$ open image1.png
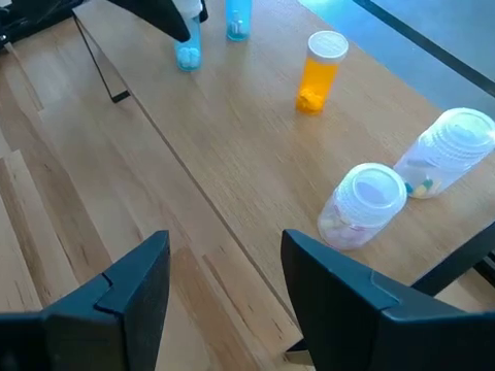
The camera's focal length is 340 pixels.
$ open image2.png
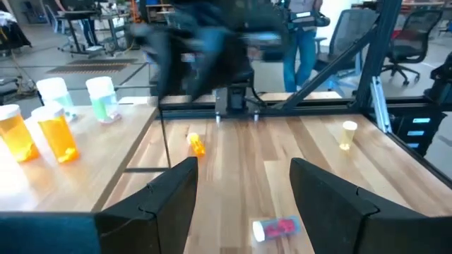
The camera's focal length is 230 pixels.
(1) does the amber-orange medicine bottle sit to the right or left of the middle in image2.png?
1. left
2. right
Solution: 1. left
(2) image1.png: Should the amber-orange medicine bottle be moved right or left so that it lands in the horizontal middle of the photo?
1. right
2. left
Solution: 2. left
